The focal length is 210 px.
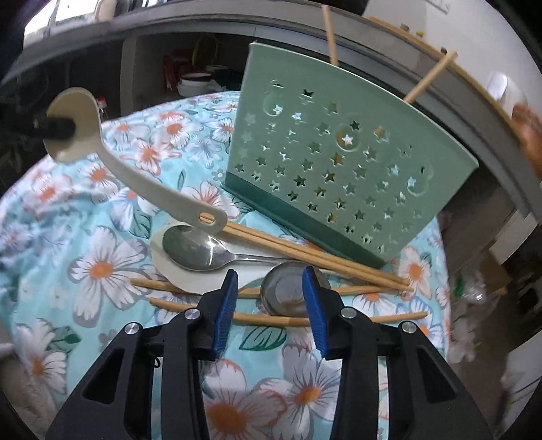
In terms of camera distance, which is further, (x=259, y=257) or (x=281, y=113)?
(x=259, y=257)

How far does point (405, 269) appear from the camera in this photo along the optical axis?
0.19m

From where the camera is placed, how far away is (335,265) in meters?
0.16

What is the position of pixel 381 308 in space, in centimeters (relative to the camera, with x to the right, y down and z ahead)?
(9.7, 7.7, 15.3)

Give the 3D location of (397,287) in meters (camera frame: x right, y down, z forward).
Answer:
(0.120, 0.063, 0.164)

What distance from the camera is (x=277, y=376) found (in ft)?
0.34

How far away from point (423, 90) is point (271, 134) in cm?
14.5

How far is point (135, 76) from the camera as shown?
59.2cm

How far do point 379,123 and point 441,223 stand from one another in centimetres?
60.1

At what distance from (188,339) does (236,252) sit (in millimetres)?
95

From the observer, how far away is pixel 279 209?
0.19 m

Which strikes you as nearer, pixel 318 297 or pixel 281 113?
pixel 318 297

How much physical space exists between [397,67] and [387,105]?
1.081ft

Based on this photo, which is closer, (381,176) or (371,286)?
(381,176)

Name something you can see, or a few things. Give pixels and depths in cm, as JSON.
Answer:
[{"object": "larger steel spoon", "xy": [195, 249], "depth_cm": 14.0}, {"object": "small round steel spoon bowl", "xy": [288, 291], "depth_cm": 12.6}]

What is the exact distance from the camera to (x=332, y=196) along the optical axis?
159 mm

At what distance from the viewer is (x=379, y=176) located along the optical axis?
131mm

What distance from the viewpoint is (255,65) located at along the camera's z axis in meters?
0.12
